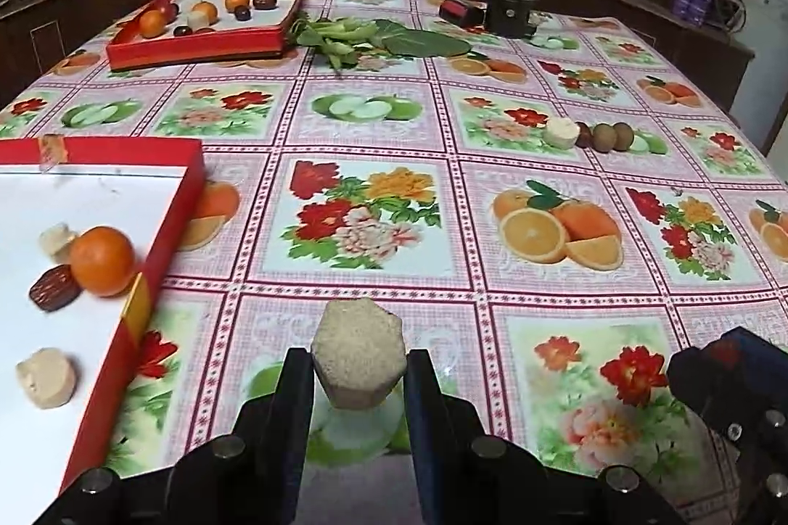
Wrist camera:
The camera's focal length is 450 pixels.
From the camera's viewpoint, the closer of the pale hexagonal fruit chunk and the dark red date is the pale hexagonal fruit chunk.
The estimated width of the pale hexagonal fruit chunk is 2.5 cm.
